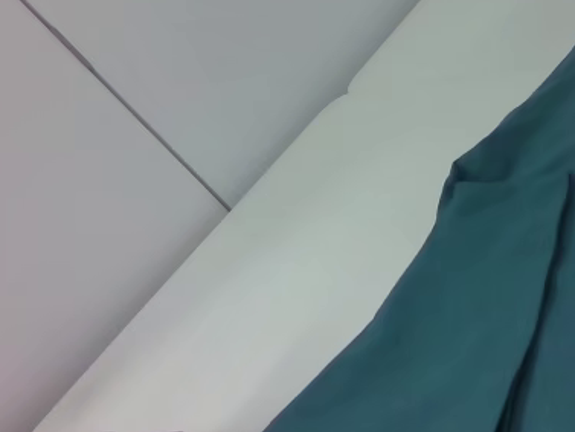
So how far away from us is the spot at pixel [8, 269] in this picture?
83.4 centimetres
For the log: distance between the spot at pixel [354, 28] and the spot at pixel [63, 286]?
38.3 centimetres
Taking depth into account, what's the distance between the spot at pixel [221, 118] and the spot at pixel [432, 298]?
44.5 centimetres
Work out how far the spot at pixel [366, 332] is from the camera's viewpoint.
51.7 centimetres
distance camera the spot at pixel [221, 118]
90.1 centimetres
